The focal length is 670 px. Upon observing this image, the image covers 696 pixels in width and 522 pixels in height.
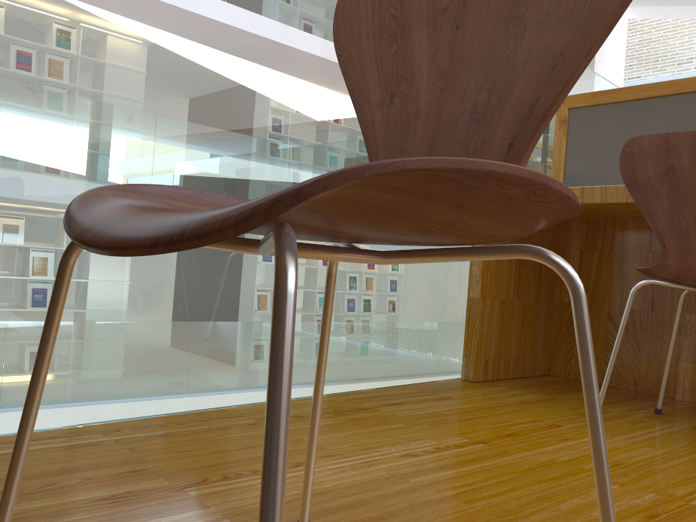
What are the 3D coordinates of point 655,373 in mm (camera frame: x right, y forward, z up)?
(977, 2128, -356)

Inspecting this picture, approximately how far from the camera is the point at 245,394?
59.4 inches

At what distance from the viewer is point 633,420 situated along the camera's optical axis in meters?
1.70

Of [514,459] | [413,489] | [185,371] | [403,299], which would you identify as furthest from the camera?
[403,299]

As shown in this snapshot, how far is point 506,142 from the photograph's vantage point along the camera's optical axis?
1.92 feet

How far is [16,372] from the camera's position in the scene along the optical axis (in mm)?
1139

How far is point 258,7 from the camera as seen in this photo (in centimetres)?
734

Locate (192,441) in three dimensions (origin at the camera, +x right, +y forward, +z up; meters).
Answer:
(-0.28, 1.19, -0.32)

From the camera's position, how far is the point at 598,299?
2.28 m

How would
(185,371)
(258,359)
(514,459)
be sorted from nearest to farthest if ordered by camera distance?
(514,459) → (185,371) → (258,359)

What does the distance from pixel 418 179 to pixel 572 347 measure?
214cm

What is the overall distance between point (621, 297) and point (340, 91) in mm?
7580

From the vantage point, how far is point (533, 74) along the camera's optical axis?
58 cm

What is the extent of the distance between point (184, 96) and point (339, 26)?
655mm

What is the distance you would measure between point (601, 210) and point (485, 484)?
46.2 inches

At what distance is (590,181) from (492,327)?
2.21 ft

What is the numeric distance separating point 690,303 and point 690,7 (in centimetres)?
881

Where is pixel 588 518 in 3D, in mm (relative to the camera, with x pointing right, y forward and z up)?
(345, 960, -370)

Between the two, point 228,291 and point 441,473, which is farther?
point 228,291

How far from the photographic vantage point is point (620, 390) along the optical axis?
218cm

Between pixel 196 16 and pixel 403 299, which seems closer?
pixel 403 299

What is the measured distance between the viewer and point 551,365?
240cm

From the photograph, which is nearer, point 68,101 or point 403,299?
point 68,101
